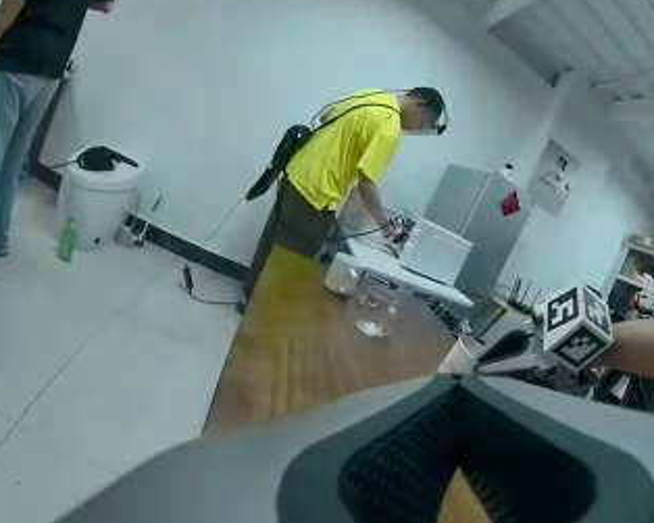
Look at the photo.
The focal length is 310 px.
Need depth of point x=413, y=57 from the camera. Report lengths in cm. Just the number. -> 205.3
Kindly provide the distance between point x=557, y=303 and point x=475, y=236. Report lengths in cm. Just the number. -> 171.7
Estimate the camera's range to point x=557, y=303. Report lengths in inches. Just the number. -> 12.8
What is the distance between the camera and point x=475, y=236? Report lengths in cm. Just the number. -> 188.9
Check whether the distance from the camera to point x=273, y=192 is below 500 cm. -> yes
